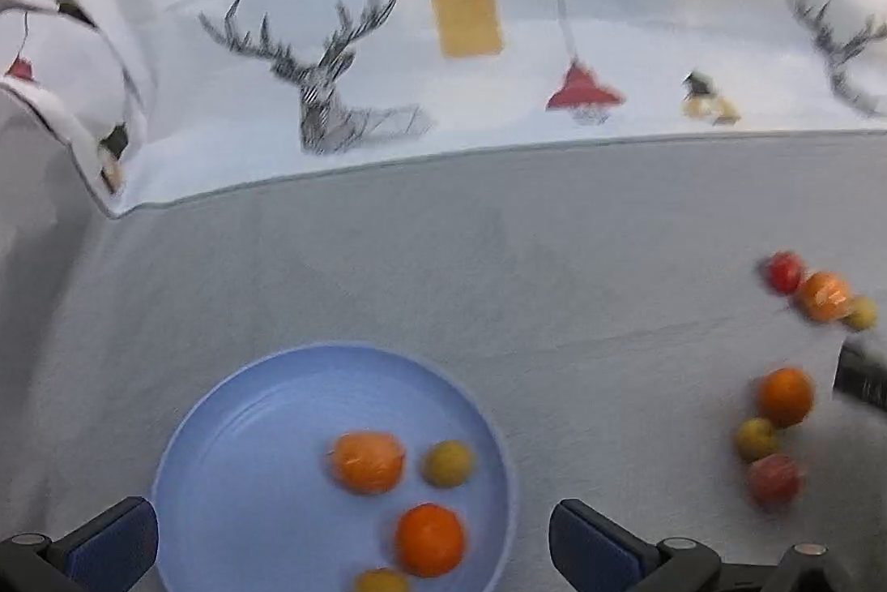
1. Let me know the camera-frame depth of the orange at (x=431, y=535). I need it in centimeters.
It's about 29.3 cm away.
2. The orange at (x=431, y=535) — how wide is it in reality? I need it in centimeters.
About 3.6 cm, judging by the image.
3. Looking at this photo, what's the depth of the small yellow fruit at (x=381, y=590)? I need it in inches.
Depth: 11.3 in.
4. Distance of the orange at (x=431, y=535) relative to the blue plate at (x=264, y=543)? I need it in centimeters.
The distance is about 9.5 cm.
